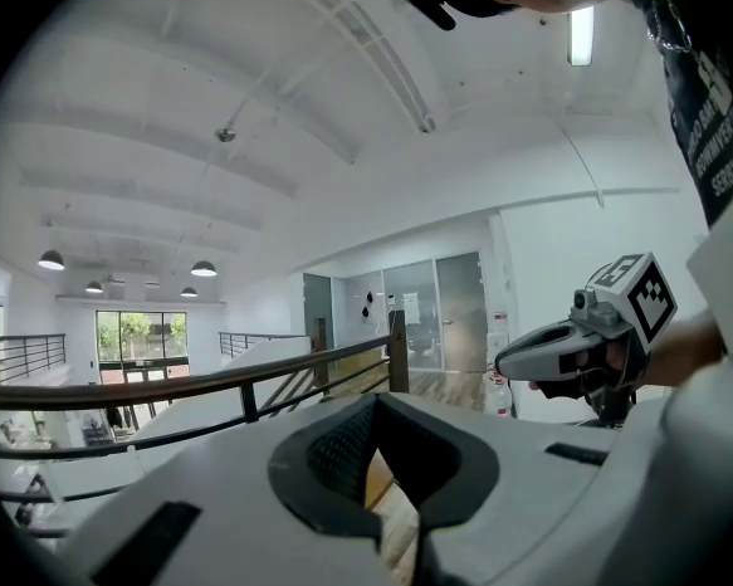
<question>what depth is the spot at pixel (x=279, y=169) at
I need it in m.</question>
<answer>2.97 meters</answer>
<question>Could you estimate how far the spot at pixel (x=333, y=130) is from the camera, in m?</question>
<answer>2.26 meters</answer>
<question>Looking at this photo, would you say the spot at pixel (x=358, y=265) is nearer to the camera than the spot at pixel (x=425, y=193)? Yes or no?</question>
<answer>No</answer>
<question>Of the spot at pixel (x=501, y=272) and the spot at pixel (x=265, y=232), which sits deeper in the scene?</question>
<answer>The spot at pixel (x=265, y=232)</answer>
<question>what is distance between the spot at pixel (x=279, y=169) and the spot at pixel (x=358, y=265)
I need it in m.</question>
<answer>3.00 meters</answer>
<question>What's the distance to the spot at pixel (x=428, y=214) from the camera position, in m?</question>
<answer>2.01 meters</answer>
